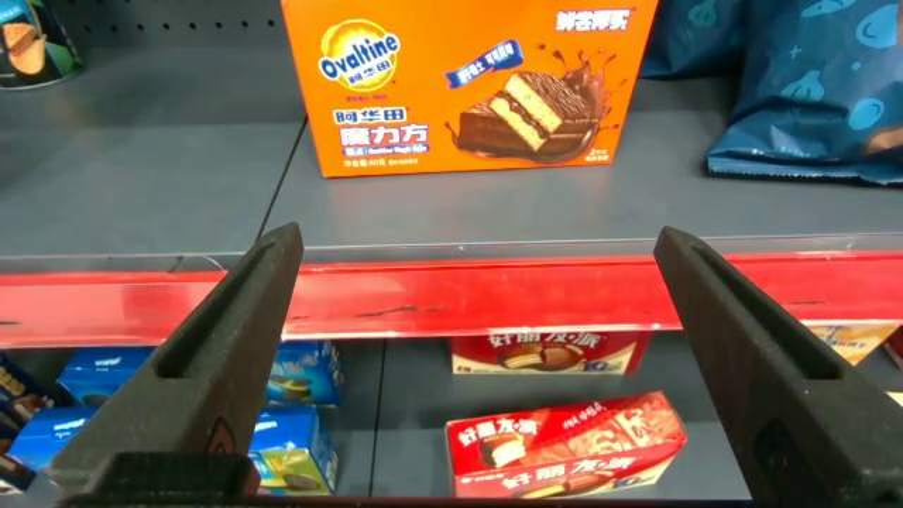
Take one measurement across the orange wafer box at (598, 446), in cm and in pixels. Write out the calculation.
True size ≈ 24.7 cm
Edge pixels: (452, 467), (684, 434)
Size in the image = √((684 - 452)² + (467 - 434)²) = 234 px
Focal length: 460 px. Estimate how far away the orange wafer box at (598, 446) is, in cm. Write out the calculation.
Depth = focal length · true size / size in the image = 460 · 24.7 / 234 = 48.6 cm
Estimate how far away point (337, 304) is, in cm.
24.5
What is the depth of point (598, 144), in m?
0.272
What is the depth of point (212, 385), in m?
0.073
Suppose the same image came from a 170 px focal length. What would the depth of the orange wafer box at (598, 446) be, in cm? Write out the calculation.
Depth = focal length · true size / size in the image = 170 · 24.7 / 234 = 17.9 cm
